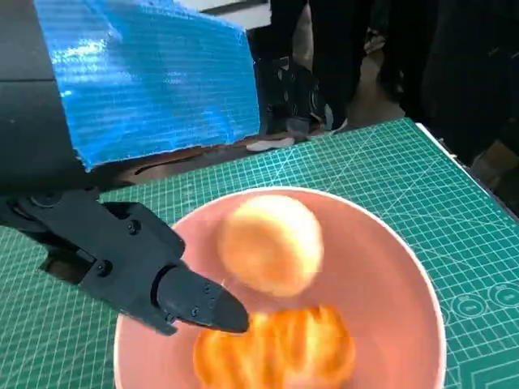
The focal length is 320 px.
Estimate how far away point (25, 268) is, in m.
0.361
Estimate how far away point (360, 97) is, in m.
1.681
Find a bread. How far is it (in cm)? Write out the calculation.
Position in the image: (276, 352)
Endpoints: (194, 347), (354, 347)
Span in pixels = 354 - 194 = 160 px
Real span: about 11.0 cm
Distance from the camera = focal length * real span / span in pixels = 320 * 11.0 / 160 = 22.0 cm
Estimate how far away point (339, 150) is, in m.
0.424
